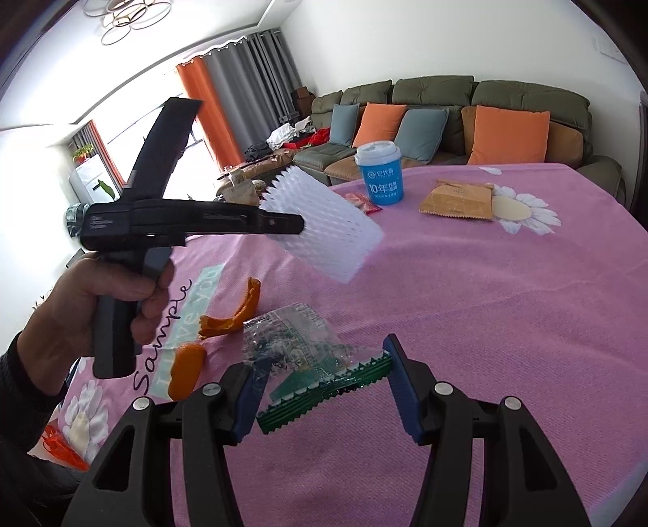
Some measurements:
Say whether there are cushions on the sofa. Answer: Yes, there are.
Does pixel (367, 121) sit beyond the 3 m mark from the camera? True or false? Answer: False
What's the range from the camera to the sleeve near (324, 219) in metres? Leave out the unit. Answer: 0.222
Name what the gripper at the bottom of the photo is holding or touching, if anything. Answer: A clear and green plastic packet
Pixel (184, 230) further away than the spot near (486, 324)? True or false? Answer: False
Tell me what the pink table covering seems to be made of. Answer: Fabric
